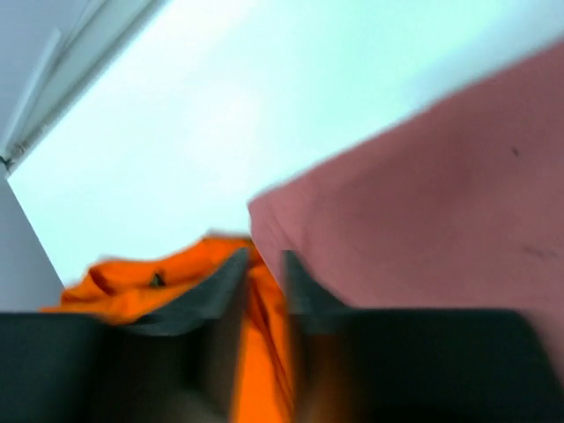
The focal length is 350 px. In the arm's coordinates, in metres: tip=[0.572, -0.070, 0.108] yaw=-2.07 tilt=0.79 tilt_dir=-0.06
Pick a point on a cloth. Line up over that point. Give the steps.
Cloth: pixel (116, 291)
Spot straight below the gripper: (321, 221)
Offset right in the picture ~ -0.191 m
Offset up in the picture ~ -0.082 m
Picture right, in the arm's axes = (cos(yaw), sin(yaw)) = (cos(-2.07), sin(-2.07)) = (-0.479, -0.878)
Picture up, in the arm's axes = (-sin(yaw), cos(yaw)) = (0.878, -0.479)
Move = offset right * picture right + offset up * picture up = -0.191 * (-0.479, -0.878) + (-0.082) * (0.878, -0.479) = (0.019, 0.207) m
Target = tip + move = (0.572, -0.070) + (0.019, 0.207) = (0.591, 0.137) m
Length of the move = sqrt(0.019**2 + 0.207**2) = 0.208 m
Lined up already (within 0.02 m)? 0.208 >= 0.02, so no
